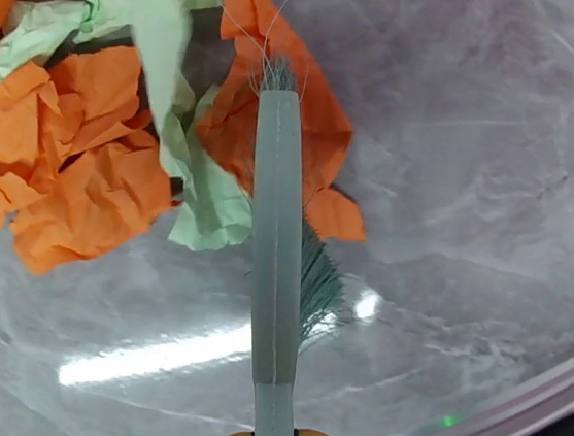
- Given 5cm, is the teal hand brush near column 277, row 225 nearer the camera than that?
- No
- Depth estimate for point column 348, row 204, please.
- 19.7cm
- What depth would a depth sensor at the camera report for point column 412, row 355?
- 22.0cm
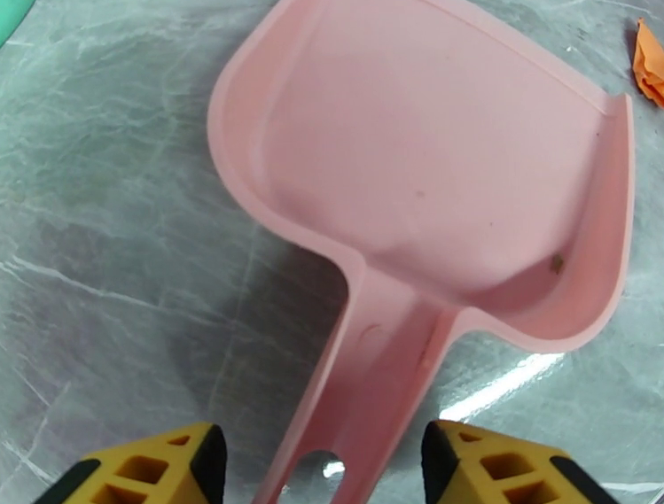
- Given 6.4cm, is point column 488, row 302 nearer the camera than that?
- No
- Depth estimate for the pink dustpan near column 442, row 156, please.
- 11.9cm
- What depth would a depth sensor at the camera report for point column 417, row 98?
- 12.0cm
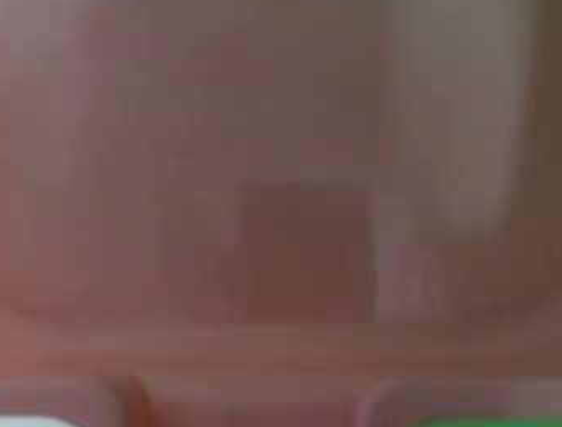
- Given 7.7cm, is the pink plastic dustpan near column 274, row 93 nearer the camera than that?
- No
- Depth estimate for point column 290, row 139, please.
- 10.8cm
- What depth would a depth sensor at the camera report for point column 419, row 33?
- 10.9cm
